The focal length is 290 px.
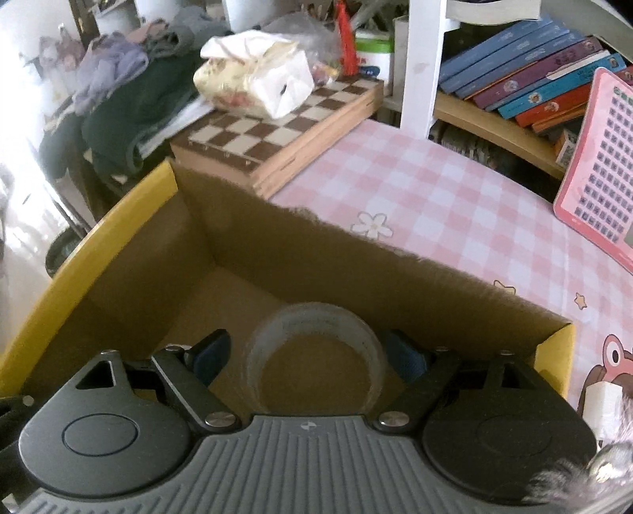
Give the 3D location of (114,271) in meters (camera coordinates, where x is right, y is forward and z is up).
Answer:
(-0.118, 0.155, -0.005)

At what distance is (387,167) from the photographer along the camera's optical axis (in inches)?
12.68

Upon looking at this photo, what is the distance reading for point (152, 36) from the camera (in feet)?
1.276

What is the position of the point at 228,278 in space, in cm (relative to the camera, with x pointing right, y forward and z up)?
(-6.7, 24.9, -1.3)

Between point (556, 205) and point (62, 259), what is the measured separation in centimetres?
153.3

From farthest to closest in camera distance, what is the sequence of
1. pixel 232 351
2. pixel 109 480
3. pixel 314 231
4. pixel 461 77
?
pixel 461 77 → pixel 232 351 → pixel 314 231 → pixel 109 480

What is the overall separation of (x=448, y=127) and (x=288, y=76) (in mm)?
254

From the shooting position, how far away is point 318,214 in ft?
0.934

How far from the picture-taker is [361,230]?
0.270 m

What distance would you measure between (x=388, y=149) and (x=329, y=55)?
176 millimetres

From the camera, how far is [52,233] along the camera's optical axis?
48.96 inches

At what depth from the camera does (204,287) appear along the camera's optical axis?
24.5 centimetres

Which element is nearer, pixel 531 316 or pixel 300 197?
pixel 531 316

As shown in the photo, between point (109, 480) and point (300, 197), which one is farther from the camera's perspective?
point (300, 197)

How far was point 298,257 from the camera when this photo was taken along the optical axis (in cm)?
16.3

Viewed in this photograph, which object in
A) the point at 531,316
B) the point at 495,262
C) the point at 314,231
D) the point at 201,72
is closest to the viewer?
the point at 531,316

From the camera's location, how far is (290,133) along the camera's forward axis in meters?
0.291

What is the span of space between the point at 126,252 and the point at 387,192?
0.250 metres

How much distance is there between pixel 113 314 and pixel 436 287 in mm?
191

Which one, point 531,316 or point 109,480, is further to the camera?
point 531,316

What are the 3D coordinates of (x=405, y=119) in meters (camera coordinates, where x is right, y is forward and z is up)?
(0.136, 0.355, 0.198)

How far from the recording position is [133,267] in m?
0.169

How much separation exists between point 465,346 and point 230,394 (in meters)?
0.155
